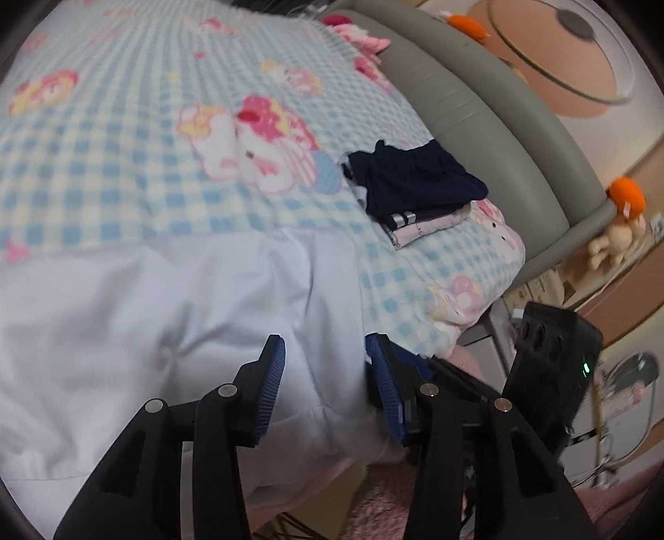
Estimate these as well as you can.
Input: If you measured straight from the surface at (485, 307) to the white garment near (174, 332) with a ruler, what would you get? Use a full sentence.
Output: Measured in 3D, the distance from the surface at (485, 307) to the white garment near (174, 332) is 43.4 cm.
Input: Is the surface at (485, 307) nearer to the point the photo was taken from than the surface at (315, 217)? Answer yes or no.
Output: No.
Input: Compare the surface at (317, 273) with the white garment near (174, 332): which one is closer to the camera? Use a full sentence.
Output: Between the surface at (317, 273) and the white garment near (174, 332), the one that comes first in depth is the white garment near (174, 332).
